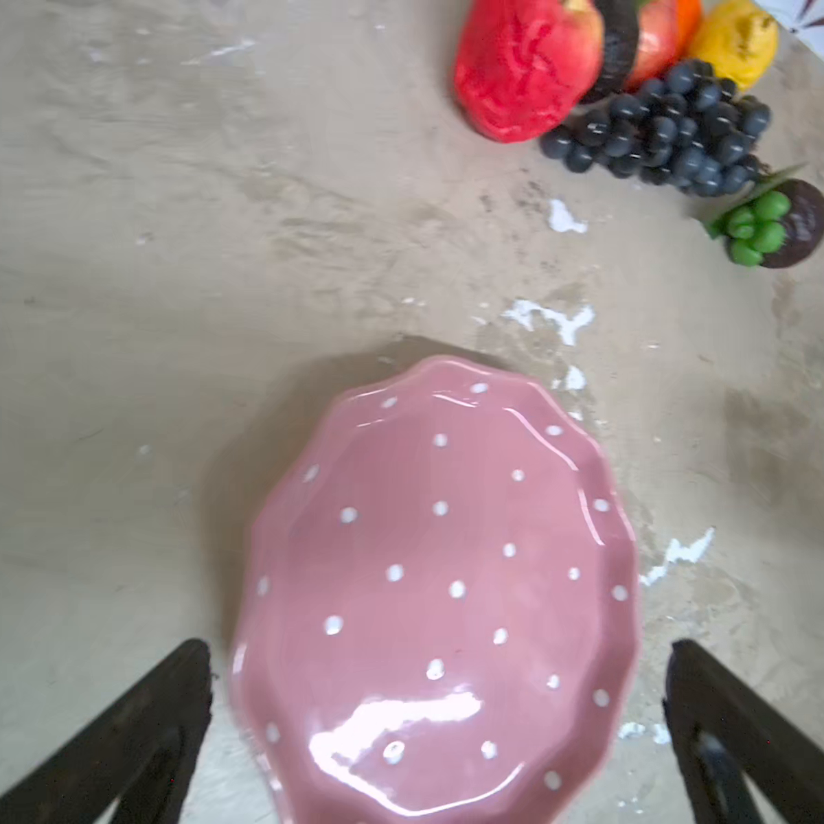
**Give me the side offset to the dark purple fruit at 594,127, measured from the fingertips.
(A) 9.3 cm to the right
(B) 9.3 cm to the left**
A

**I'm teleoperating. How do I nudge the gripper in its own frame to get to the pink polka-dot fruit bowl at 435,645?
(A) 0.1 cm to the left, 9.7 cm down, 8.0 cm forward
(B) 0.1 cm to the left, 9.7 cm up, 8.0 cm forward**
A

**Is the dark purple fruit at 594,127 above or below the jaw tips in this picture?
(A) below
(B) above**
B

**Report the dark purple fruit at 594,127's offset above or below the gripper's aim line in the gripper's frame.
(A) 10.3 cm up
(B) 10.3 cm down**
A

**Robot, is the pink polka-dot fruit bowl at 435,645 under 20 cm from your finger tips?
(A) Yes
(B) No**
A

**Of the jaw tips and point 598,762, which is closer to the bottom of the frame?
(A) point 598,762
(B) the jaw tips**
A

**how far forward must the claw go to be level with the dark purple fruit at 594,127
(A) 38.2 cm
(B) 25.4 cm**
B

